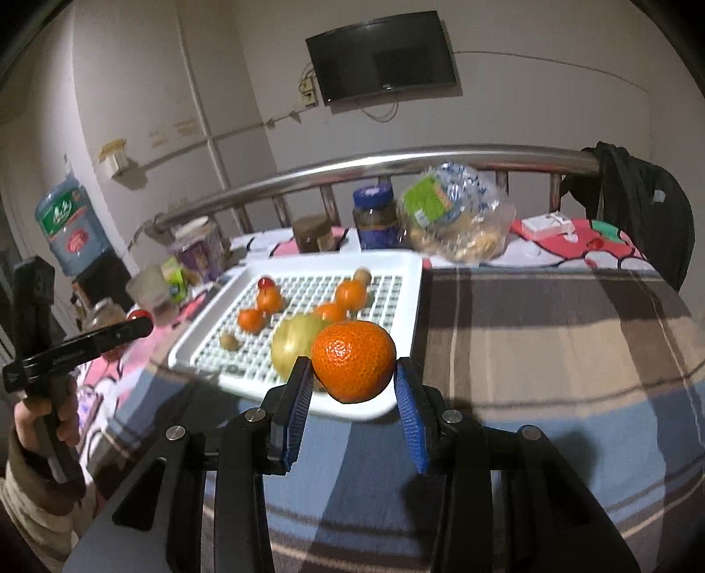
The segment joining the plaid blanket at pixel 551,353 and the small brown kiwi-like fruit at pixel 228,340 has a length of 38.4 centimeters.
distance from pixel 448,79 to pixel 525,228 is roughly 117.2 centimeters
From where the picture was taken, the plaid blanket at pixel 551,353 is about 22.6 centimeters away.
